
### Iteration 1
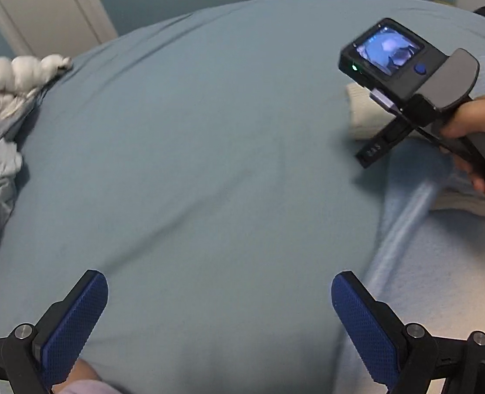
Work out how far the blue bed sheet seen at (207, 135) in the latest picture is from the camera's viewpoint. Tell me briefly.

About 41.2 cm from the camera.

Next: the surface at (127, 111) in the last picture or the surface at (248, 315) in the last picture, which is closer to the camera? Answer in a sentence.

The surface at (248, 315) in the last picture is closest.


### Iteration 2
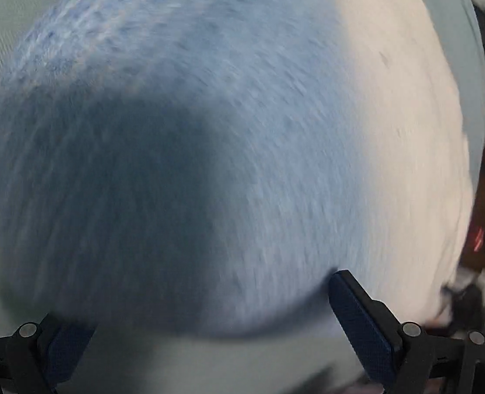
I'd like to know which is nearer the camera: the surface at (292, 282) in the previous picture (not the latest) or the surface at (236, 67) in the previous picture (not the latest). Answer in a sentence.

The nearer one is the surface at (292, 282) in the previous picture (not the latest).

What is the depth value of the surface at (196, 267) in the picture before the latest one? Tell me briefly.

Around 30.7 cm.

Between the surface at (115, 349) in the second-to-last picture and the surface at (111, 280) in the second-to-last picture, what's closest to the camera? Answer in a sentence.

The surface at (115, 349) in the second-to-last picture is nearer.

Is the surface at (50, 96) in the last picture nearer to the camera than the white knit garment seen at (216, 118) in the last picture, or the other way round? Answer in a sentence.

That's the surface at (50, 96) in the last picture.

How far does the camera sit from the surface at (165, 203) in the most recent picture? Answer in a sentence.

The depth is 10.5 cm.

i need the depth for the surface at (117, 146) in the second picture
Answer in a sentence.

The surface at (117, 146) in the second picture sits about 9.2 cm away.

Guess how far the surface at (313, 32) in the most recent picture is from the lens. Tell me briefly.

Somewhere near 12.5 cm.

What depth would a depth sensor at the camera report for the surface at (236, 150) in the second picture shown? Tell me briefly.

11.5 cm, roughly.

